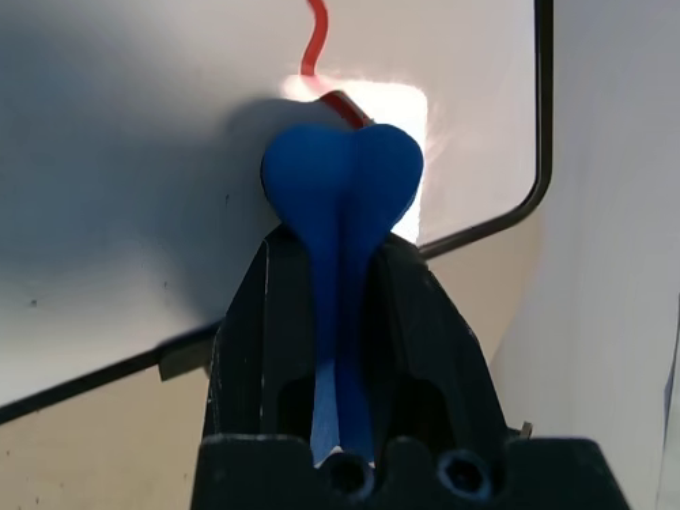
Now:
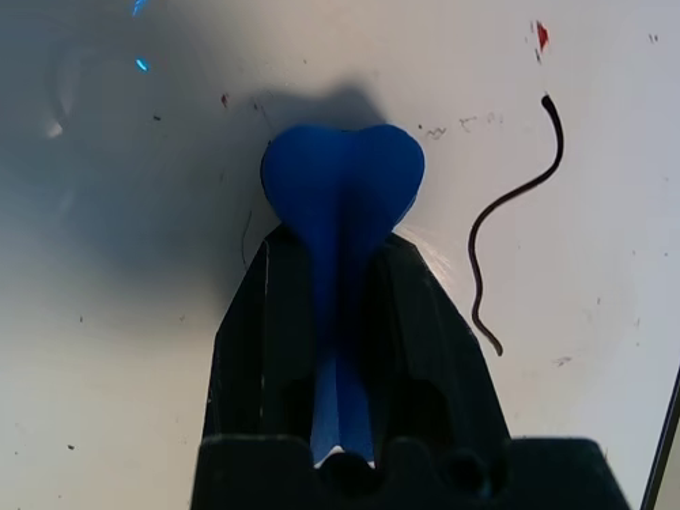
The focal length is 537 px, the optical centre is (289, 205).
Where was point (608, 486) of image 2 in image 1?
on the gripper
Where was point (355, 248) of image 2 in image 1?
moved
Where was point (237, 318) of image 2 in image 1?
on the gripper
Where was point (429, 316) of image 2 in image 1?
on the gripper
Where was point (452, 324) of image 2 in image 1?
on the gripper
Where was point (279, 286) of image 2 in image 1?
on the gripper
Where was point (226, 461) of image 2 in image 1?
on the gripper
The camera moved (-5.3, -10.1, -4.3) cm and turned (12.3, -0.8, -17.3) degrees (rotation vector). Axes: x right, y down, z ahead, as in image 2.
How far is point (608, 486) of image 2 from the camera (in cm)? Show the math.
Match in image 1: it moves with the camera, so can't triangulate
Estimated depth ~ 6.0 cm
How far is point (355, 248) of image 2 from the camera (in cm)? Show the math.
Match in image 1: it moved, so can't triangulate
Estimated depth ~ 10.8 cm
